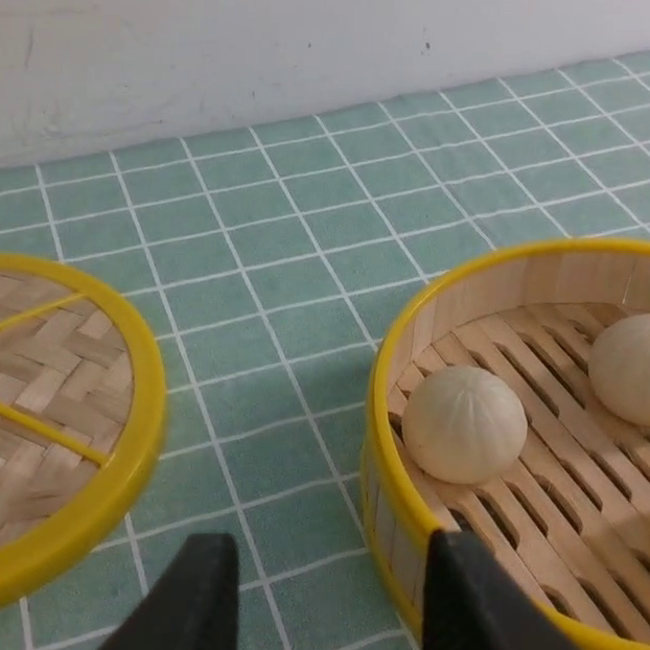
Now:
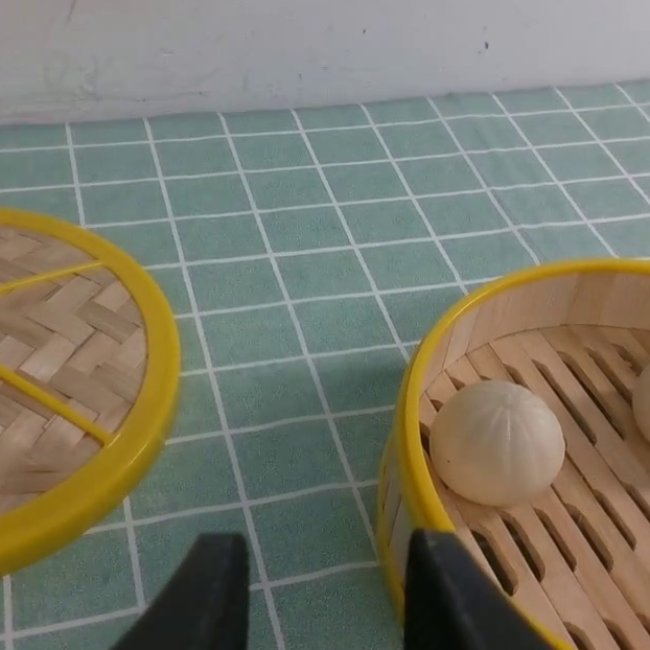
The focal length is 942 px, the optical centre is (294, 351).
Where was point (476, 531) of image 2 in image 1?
[453, 509]
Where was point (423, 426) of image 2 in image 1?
[395, 416]
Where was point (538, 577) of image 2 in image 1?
[513, 545]
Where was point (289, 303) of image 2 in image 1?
[263, 313]
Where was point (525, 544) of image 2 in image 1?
[499, 516]
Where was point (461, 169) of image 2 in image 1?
[415, 168]
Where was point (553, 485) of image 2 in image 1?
[520, 458]
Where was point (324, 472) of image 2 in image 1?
[309, 470]
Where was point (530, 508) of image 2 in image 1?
[501, 482]
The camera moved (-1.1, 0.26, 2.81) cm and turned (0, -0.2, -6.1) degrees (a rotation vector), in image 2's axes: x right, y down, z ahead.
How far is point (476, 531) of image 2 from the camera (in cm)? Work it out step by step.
Match in image 1: (453, 509)
Lens distortion: small
Corrected for the turn = (453, 509) rotated by (0, 0.2, 6.1) degrees = (439, 525)
Disparity in x = 439 - 476 = -37 px
Pixels from centre = 439 - 294 = 145 px
Depth = (focal length * move right - pixels from centre * move ahead) / disparity = (942 * (-1.1) - 145 * 2.81) / (-37) = (-1036.2 - 407.45) / (-37) = -1443.65 / (-37) = 39.0 cm
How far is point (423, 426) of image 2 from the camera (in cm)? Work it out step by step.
Match in image 1: (395, 416)
Lens distortion: small
Corrected for the turn = (395, 416) rotated by (0, 0.2, 6.1) degrees = (391, 427)
Disparity in x = 391 - 423 = -32 px
Pixels from centre = 391 - 294 = 97 px
Depth = (focal length * move right - pixels from centre * move ahead) / disparity = (942 * (-1.1) - 97 * 2.81) / (-32) = (-1036.2 - 272.57) / (-32) = -1308.77 / (-32) = 40.9 cm
